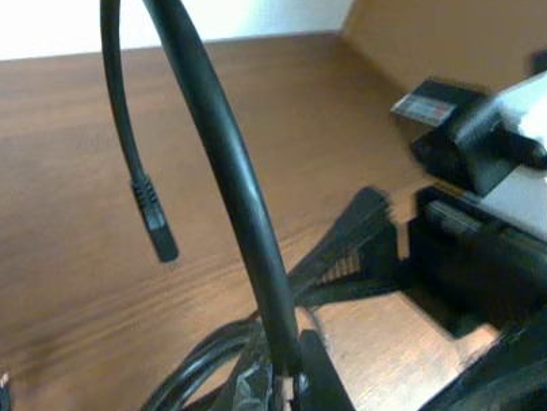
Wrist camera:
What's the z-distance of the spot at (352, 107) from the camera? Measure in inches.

31.6

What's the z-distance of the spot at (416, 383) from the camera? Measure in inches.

18.3

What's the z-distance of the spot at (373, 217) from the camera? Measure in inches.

9.3

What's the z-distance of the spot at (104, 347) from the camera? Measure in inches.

15.4

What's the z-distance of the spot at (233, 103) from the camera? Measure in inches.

27.1

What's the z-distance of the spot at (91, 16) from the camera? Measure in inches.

24.6

